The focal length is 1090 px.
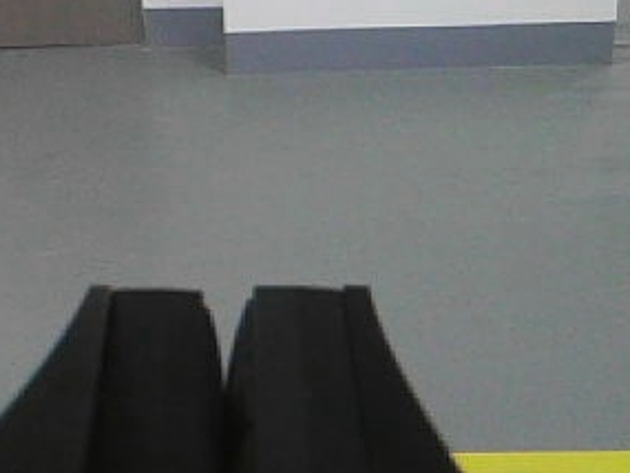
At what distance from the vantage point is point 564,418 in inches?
60.73

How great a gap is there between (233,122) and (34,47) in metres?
0.78

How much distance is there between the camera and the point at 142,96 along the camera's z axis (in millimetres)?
2565

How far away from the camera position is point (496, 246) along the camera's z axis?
1.94m

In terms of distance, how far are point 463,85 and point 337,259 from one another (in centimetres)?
84.6

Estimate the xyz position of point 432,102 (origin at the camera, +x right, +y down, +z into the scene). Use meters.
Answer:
(0.269, -0.306, 2.505)

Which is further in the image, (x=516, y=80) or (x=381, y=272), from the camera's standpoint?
(x=516, y=80)

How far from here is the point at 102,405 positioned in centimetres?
11.0

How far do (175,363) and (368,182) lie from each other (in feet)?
6.71

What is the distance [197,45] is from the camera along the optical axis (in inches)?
113.27

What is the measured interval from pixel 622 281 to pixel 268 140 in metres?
0.82

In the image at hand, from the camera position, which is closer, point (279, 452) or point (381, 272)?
point (279, 452)

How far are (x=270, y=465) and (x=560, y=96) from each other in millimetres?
2505

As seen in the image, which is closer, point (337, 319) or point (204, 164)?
point (337, 319)

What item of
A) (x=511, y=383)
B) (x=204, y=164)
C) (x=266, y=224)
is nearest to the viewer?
(x=511, y=383)

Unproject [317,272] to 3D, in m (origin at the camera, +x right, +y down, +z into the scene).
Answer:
(0.003, 0.059, 1.828)

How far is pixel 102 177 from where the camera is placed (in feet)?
7.17

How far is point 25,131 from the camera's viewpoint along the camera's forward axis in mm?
2393

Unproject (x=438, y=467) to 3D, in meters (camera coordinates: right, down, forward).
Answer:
(0.011, 0.021, 0.108)

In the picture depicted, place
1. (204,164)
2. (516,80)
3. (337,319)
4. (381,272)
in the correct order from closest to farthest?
(337,319), (381,272), (204,164), (516,80)

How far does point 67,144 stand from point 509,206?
0.94 metres

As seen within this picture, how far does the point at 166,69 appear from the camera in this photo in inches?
106.76

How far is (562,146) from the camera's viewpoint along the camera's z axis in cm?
229.0
